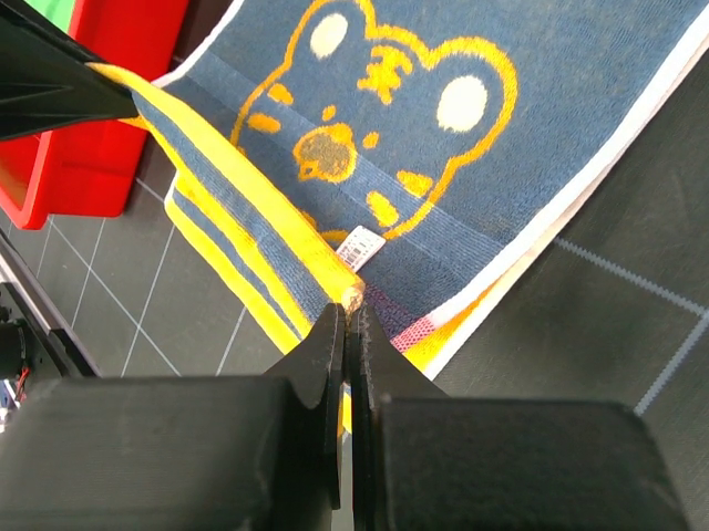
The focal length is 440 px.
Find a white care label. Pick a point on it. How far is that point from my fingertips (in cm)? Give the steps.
Where the fingertips would meet: pixel (348, 317), depth ≈ 14.9 cm
White care label: pixel (360, 246), depth ≈ 22.4 cm
Forward = object depth - fingertip depth = 22.4 - 14.9 = 7.5 cm
Right of the fingertips ≈ 0.5 cm
Down from the fingertips ≈ -2.8 cm
Total distance = √(forward² + right² + down²) = √(7.5² + 0.5² + (-2.8)²) = 8.0 cm
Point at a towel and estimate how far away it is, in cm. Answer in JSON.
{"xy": [451, 127], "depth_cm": 20.9}
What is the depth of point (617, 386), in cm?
17.3
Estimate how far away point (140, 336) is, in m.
0.369
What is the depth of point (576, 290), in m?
0.183
